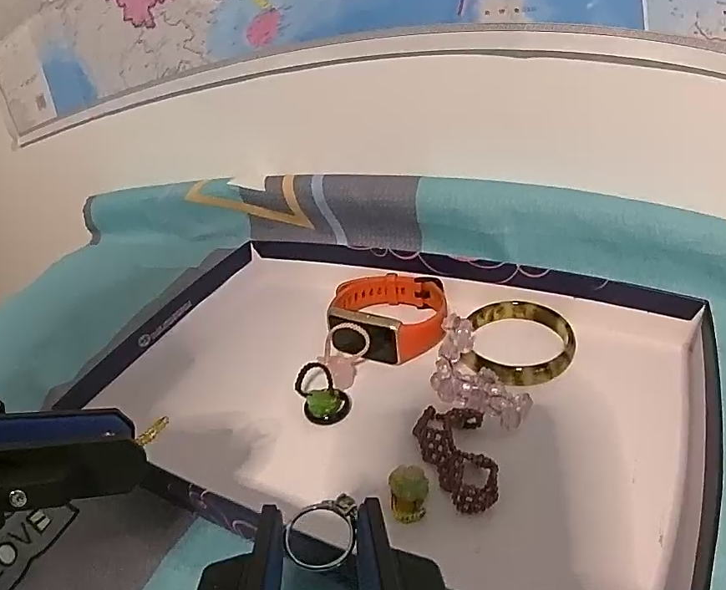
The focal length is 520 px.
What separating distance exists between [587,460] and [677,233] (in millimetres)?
179

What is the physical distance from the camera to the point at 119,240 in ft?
1.755

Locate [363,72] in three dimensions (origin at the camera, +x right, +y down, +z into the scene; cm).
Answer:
(0.3, -16.7, 35.7)

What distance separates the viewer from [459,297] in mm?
293

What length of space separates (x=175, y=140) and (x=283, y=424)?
361 mm

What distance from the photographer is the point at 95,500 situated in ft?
0.696

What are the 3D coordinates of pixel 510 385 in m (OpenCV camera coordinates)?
(0.071, 0.041, 0.234)

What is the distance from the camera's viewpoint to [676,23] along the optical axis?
234 mm

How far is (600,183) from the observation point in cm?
31.3

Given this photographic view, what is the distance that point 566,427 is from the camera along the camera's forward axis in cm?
20.9

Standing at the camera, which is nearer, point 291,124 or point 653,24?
point 653,24

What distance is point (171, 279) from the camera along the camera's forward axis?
399 mm

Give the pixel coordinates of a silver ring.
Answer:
(313, 561)

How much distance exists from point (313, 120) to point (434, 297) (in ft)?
0.637

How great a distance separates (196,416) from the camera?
0.251 m

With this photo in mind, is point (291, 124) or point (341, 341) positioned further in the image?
point (291, 124)

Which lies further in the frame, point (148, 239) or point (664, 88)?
point (148, 239)
